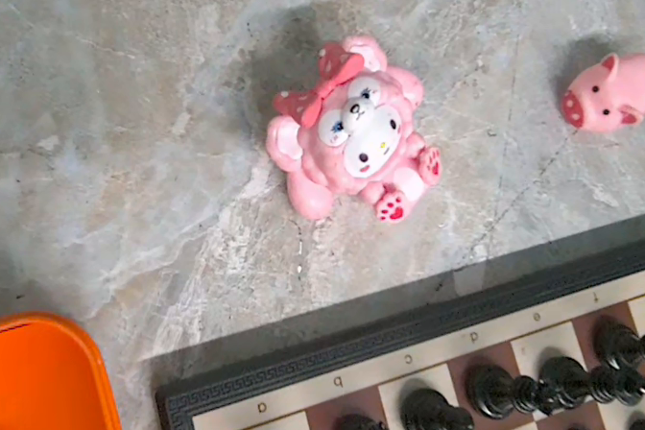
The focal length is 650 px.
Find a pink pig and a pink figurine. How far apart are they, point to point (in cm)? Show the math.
Pink pig: at (611, 96), depth ≈ 29.5 cm
Pink figurine: at (343, 140), depth ≈ 24.5 cm
Difference in the image plane ≈ 13.2 cm
Depth difference = 29.5 - 24.5 = 5.0 cm
Distance = √(difference in the image plane² + depth difference²) = √(13.2² + 5.0²) = 14.1 cm
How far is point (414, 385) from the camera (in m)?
0.254
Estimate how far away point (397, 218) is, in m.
0.257
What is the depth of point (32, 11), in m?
0.268
